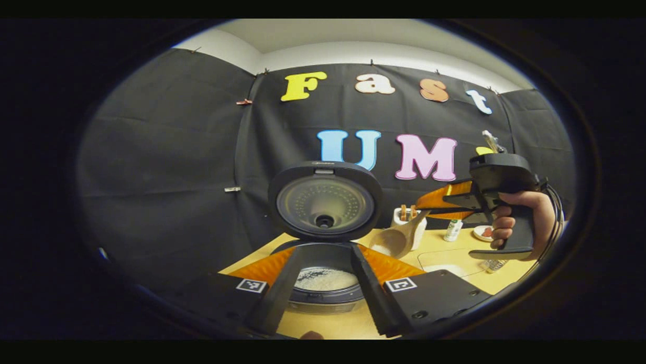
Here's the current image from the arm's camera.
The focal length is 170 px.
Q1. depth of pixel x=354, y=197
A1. The camera is 33.6 cm from pixel x=354, y=197.

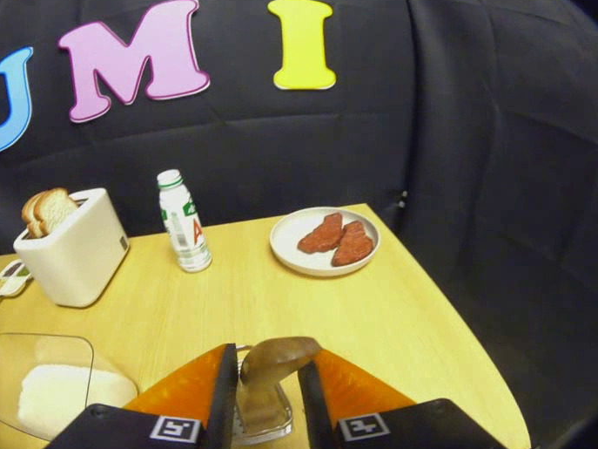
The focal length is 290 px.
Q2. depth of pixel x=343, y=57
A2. The camera is 62.3 cm from pixel x=343, y=57.

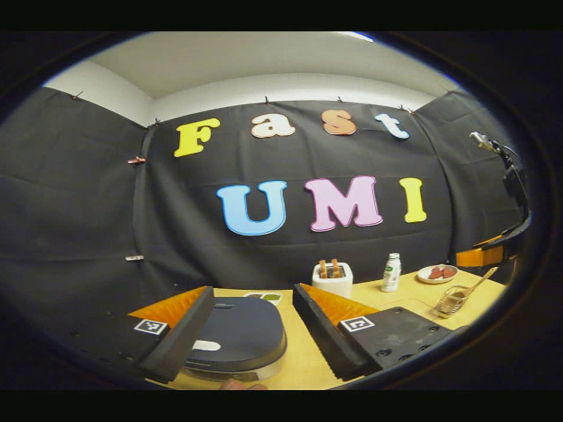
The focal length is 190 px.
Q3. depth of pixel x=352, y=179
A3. The camera is 84.0 cm from pixel x=352, y=179.

